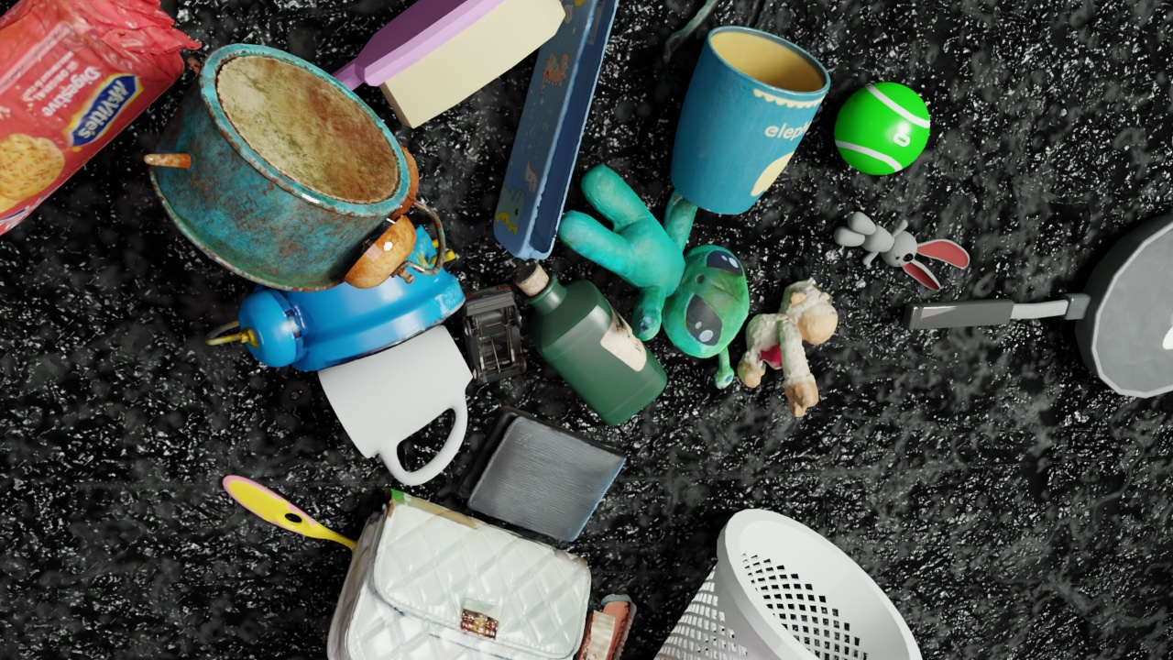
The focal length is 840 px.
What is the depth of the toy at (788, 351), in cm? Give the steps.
Edge pixels: (825, 292), (794, 415)
True size across the line of sight ≈ 10.2 cm
Apparent size = √((825 − 794)² + (415 − 292)²) = 127 px
Depth = focal length × true size ÷ apparent size = 840 × 10.2 ÷ 127 = 67.5 cm
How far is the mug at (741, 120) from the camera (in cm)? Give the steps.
Edge pixels: (777, 37), (711, 211)
True size across the line of sight ≈ 12.8 cm
Apparent size = √((777 − 711)² + (211 − 37)²) = 186 px
Depth = focal length × true size ÷ apparent size = 840 × 12.8 ÷ 186 = 57.8 cm
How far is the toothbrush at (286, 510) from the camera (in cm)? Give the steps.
Edge pixels: (226, 475), (351, 549)
True size across the line of sight ≈ 11.1 cm
Apparent size = √((351 − 226)² + (549 − 475)²) = 145 px
Depth = focal length × true size ÷ apparent size = 840 × 11.1 ÷ 145 = 64.3 cm
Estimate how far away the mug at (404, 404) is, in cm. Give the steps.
Edge pixels: (342, 425), (472, 375)
True size across the line of sight ≈ 9.7 cm
Apparent size = √((472 − 342)² + (425 − 375)²) = 139 px
Depth = focal length × true size ÷ apparent size = 840 × 9.7 ÷ 139 = 58.6 cm
